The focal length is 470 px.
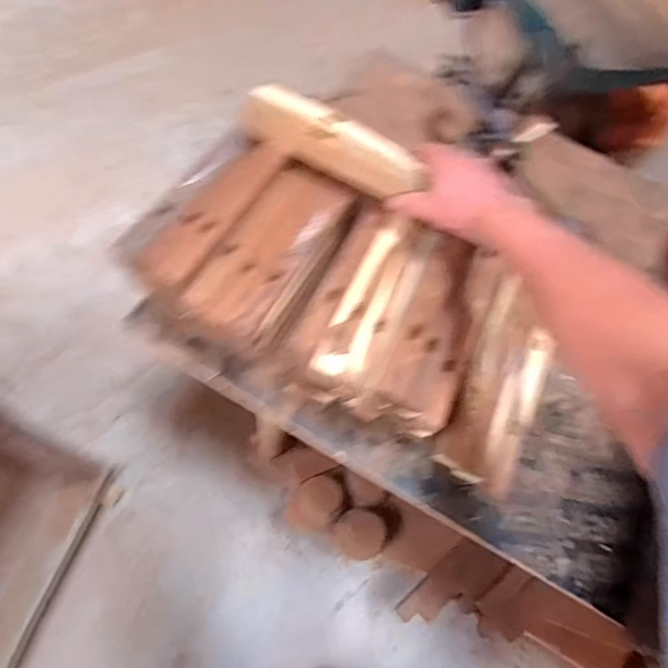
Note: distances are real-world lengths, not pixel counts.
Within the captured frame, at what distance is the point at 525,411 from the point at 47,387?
121.9 centimetres

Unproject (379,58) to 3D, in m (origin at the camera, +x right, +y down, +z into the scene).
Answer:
(0.086, -0.525, 0.893)

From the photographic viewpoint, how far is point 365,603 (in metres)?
1.132

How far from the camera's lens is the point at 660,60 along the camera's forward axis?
1017mm

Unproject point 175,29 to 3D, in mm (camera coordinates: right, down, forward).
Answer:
(-685, -1311, 2021)

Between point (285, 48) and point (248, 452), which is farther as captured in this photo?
point (285, 48)

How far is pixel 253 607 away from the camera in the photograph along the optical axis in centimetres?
113.1

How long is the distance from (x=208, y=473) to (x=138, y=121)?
1240 mm

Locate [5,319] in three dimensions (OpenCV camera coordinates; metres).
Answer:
(-0.871, -0.038, 1.242)

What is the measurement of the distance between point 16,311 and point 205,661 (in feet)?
3.286

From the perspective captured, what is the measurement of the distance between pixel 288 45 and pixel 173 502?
1982 millimetres

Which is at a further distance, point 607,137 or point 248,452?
point 607,137

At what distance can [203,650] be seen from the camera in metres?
1.090

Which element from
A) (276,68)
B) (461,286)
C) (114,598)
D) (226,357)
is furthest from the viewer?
(276,68)

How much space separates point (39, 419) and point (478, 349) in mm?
1162

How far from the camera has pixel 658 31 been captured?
39.01 inches

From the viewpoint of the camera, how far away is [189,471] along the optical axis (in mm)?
1253

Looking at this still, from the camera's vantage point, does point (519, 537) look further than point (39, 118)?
No

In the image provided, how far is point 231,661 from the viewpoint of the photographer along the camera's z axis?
108.3 centimetres

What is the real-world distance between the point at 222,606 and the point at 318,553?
0.850 ft

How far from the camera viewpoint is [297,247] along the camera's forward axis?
533 millimetres

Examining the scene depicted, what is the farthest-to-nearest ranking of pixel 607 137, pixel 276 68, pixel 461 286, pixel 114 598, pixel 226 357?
1. pixel 276 68
2. pixel 607 137
3. pixel 114 598
4. pixel 226 357
5. pixel 461 286

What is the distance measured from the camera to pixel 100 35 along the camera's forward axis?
1.852 metres
